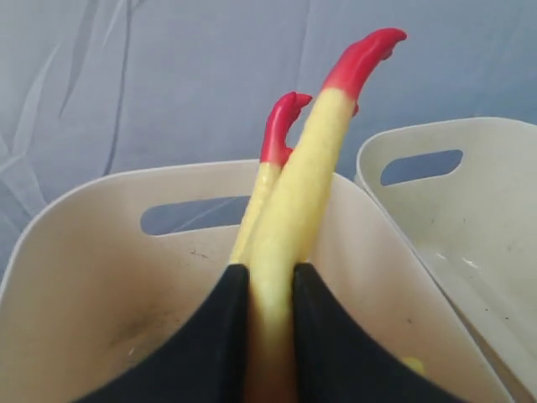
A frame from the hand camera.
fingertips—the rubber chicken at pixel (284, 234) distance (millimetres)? 20
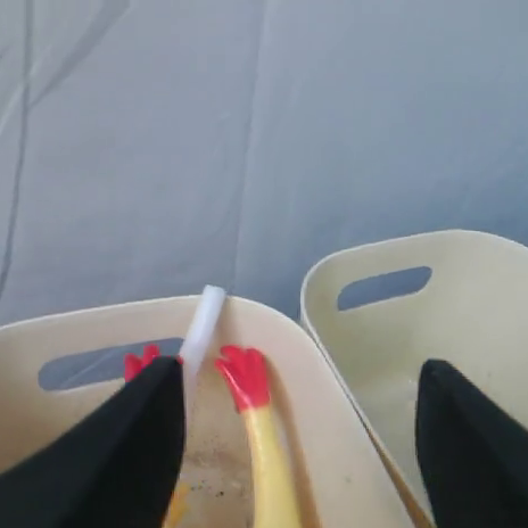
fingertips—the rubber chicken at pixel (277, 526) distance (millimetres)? 173
